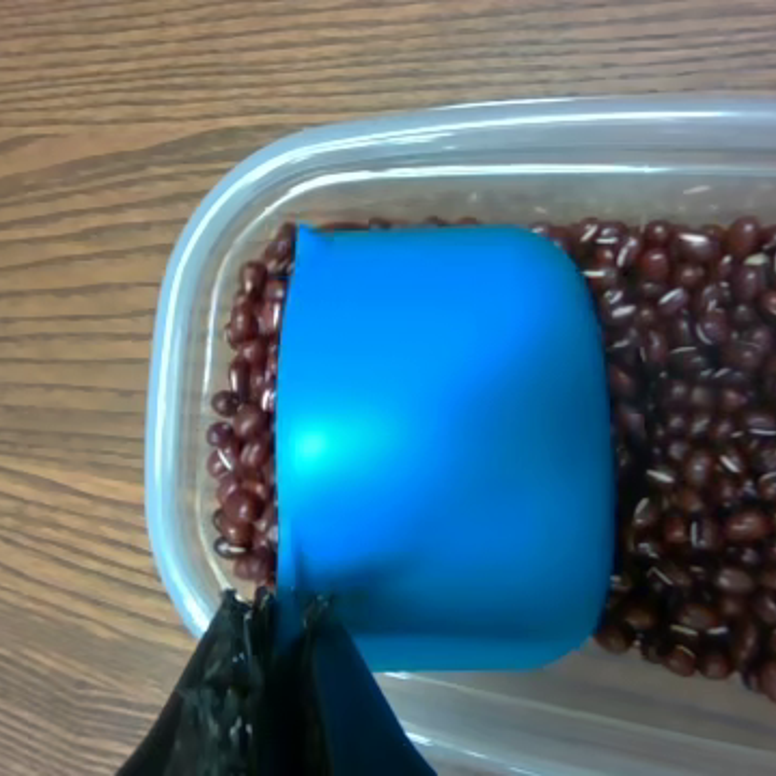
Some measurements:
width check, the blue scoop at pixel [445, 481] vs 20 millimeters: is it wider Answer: Yes.
